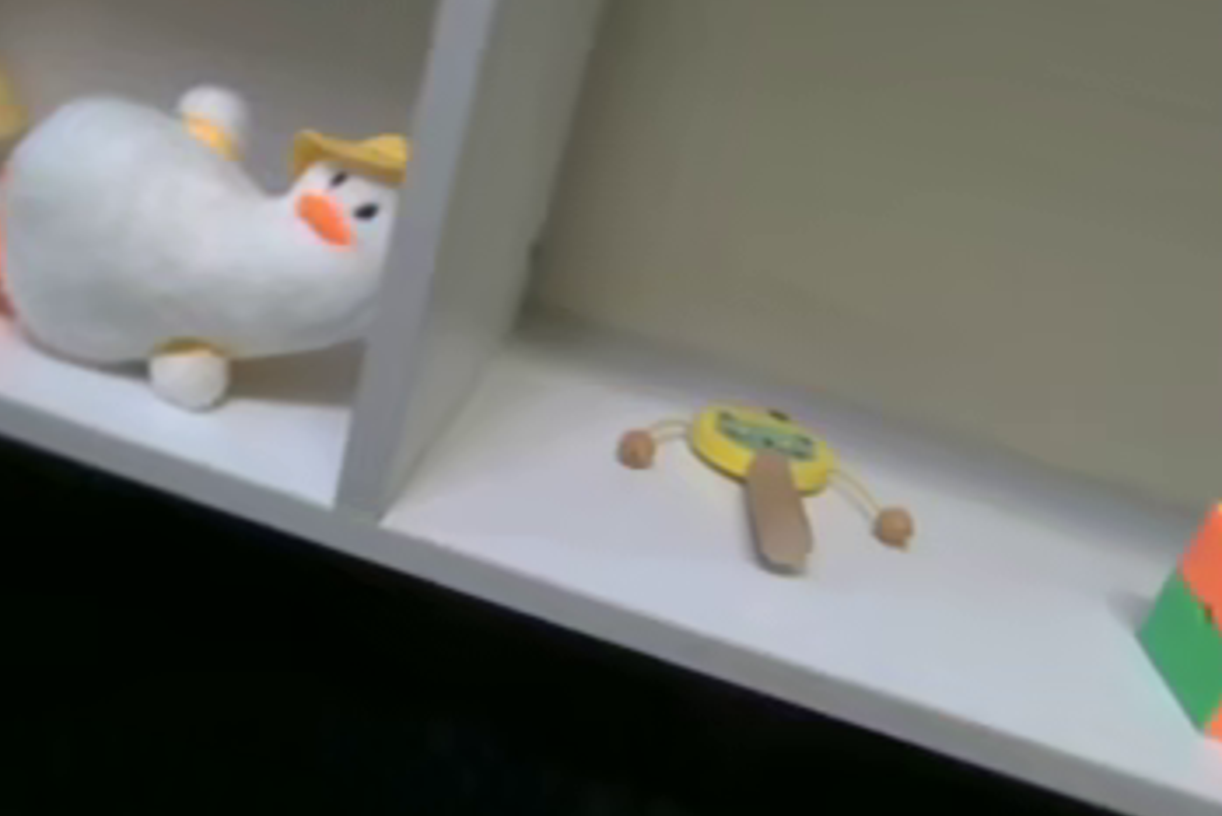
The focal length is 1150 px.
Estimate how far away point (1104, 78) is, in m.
0.41
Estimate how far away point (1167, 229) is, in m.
0.43
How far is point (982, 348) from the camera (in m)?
0.46
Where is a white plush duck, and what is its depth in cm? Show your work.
Position in the image: (169, 267)
Edge pixels: (73, 354), (141, 107)
Apparent span = √((141 − 73)² + (354 − 107)²) = 256 px
Real span ≈ 7.3 cm
Distance = focal length × real span ÷ apparent span = 1150 × 7.3 ÷ 256 = 32.8 cm
